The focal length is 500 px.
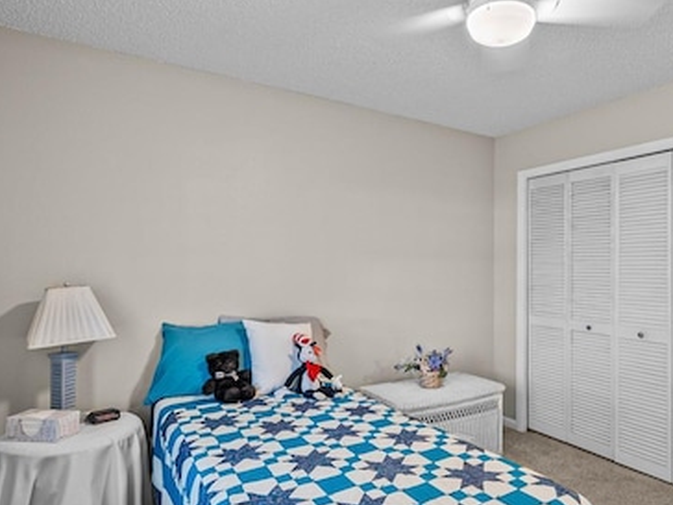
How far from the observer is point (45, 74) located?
2.78m

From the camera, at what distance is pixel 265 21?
2478 mm

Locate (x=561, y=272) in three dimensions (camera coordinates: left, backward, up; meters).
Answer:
(-1.72, -3.62, -0.16)

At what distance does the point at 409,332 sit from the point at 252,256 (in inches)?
52.4

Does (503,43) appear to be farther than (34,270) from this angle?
No

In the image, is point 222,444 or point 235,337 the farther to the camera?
point 235,337

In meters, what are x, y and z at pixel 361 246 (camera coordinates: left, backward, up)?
(-0.20, -3.60, 0.03)

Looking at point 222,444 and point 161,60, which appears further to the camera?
point 161,60

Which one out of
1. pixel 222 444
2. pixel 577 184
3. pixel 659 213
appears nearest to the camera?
pixel 222 444

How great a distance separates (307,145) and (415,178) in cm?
90

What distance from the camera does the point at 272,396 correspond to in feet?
8.76

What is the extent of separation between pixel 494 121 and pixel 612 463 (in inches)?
103

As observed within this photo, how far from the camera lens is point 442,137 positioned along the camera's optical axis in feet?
13.1

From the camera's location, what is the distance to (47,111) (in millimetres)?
2779

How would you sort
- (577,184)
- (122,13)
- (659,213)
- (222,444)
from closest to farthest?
1. (222,444)
2. (122,13)
3. (659,213)
4. (577,184)

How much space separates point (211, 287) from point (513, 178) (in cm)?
252

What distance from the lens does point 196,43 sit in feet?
9.02

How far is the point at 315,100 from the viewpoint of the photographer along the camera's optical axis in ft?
11.4

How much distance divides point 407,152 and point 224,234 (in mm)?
1521

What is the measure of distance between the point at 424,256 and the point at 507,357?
45.4 inches

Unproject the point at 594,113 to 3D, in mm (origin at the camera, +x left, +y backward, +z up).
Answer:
(-1811, -3369, 962)

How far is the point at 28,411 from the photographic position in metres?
2.45

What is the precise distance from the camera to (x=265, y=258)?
3260 millimetres
